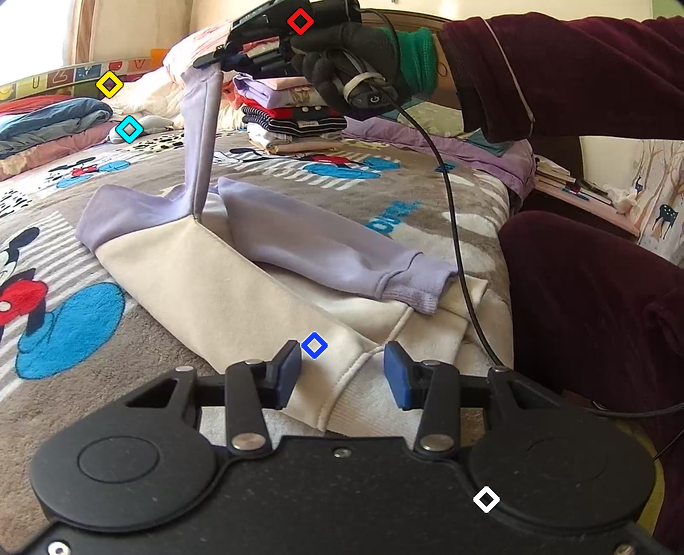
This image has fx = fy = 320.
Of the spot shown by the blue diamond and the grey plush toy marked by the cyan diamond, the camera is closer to the spot shown by the blue diamond.
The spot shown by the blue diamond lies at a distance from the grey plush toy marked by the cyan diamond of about 1.132 m.
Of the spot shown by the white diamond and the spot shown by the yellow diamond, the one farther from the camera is the spot shown by the yellow diamond.
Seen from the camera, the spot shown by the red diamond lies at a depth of 0.230 m.
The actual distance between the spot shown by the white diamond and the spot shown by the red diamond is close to 0.344 m.
